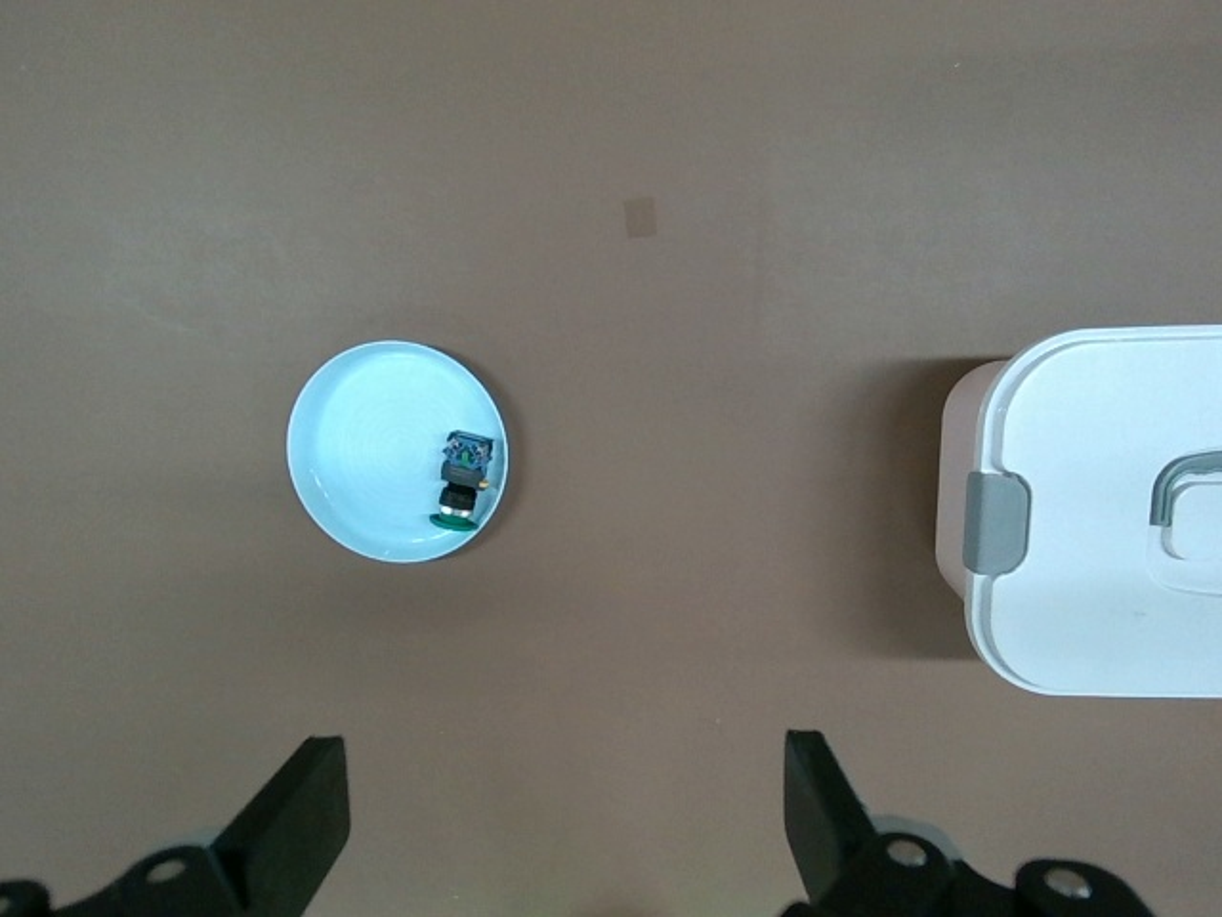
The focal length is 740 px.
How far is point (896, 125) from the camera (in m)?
0.56
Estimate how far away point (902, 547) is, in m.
0.62
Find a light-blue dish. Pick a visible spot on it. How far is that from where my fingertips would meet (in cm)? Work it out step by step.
Where the fingertips would meet: at (570, 746), depth ≈ 16.4 cm
Light-blue dish: at (371, 421), depth ≈ 61.5 cm
Forward = object depth − fingertip depth = 61.5 − 16.4 = 45.1 cm
Right of the fingertips ≈ -19.4 cm
Down from the fingertips ≈ -10.0 cm
Straight-line distance = √(forward² + right² + down²) = √(45.1² + (-19.4)² + (-10.0)²) = 50.1 cm
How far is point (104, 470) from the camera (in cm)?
63.5
